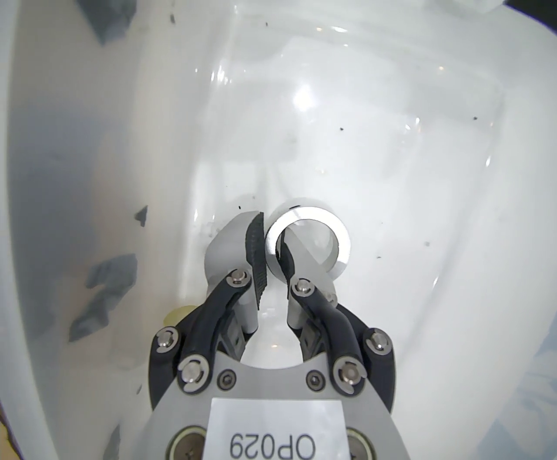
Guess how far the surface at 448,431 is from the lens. Its depth is about 6.8 in.
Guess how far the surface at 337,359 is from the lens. Its depth is about 2.4 in.
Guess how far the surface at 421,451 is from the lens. Its depth is about 7.0 in.
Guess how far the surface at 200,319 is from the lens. Its depth is about 2.9 in.
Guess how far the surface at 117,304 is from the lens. Its depth is about 3.4 in.
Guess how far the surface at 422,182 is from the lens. Its depth is about 4.8 in.
